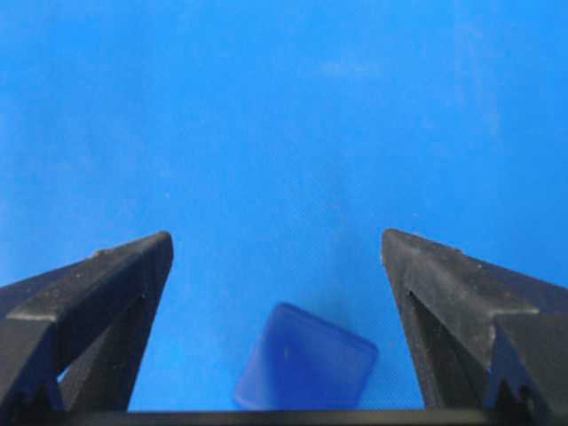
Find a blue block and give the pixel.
(x=303, y=369)

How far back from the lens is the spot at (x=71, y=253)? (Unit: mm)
approximately 258 millimetres

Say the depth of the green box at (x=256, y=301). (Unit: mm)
can't see any green box

